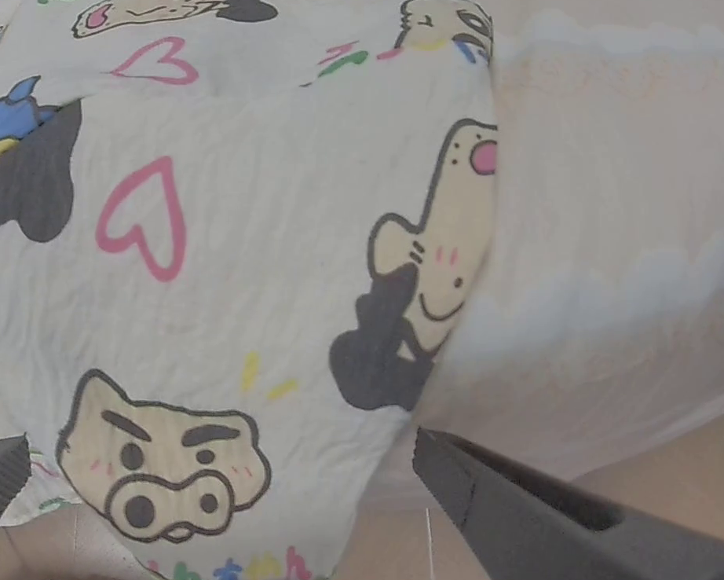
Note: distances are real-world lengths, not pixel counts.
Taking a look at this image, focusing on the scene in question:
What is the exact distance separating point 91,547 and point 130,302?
486 millimetres

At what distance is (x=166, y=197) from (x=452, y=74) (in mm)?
64

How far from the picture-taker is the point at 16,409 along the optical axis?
0.066 m

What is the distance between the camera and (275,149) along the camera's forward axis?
0.250ft

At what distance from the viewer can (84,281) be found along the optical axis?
68mm

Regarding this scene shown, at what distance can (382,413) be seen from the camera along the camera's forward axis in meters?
0.085

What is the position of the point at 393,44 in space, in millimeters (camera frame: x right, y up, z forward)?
(10, 54, 84)

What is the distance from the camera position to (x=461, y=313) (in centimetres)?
8.2

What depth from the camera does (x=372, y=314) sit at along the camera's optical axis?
77 millimetres

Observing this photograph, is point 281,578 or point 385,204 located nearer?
point 385,204

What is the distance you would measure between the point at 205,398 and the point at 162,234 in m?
0.033

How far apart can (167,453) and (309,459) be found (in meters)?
0.031

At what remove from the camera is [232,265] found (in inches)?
2.92

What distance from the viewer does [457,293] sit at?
0.261 feet

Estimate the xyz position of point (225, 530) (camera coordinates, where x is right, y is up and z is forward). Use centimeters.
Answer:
(-2.9, -5.9, 8.8)

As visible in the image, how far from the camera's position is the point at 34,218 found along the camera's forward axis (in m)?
0.065

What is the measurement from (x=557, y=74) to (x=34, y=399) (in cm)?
15.2

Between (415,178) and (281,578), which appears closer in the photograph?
(415,178)

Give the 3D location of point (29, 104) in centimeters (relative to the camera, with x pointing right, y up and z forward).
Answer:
(-7.2, 4.2, 6.4)

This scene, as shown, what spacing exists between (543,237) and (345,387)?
0.165 feet
